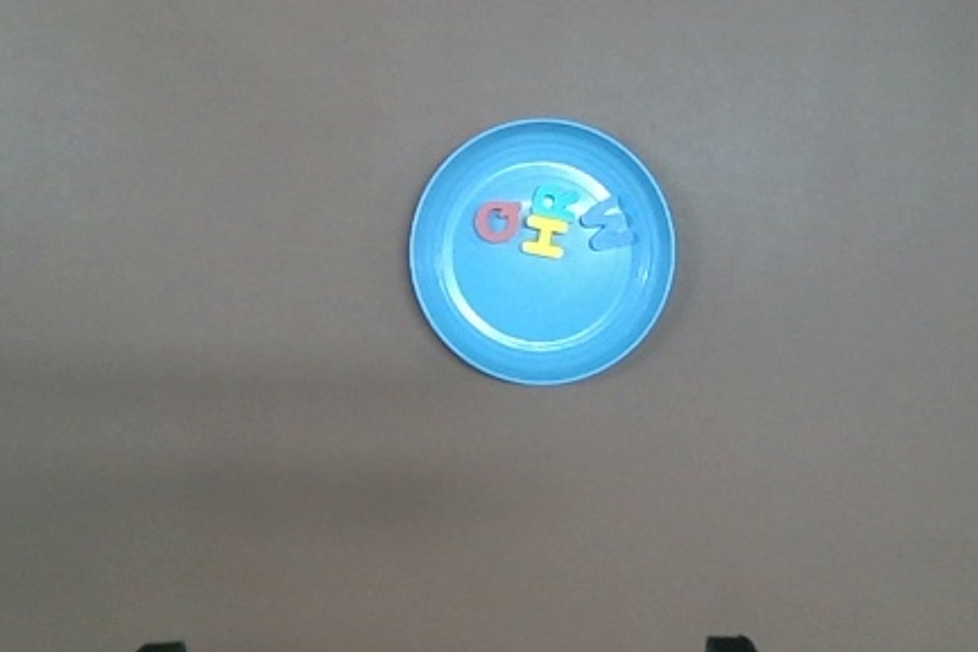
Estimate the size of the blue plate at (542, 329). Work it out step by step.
Actual span ≈ 20.0 cm
Edge pixels: (408, 253), (675, 253)
Span in the image = 675 - 408 = 267 px
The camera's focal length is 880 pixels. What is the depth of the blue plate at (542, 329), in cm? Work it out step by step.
Depth = focal length × actual span / span in the image = 880 × 20.0 / 267 = 65.9 cm
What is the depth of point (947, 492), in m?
0.690
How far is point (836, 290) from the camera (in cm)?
67.5
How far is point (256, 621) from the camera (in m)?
0.712
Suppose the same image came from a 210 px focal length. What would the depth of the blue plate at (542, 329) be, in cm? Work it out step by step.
Depth = focal length × actual span / span in the image = 210 × 20.0 / 267 = 15.7 cm
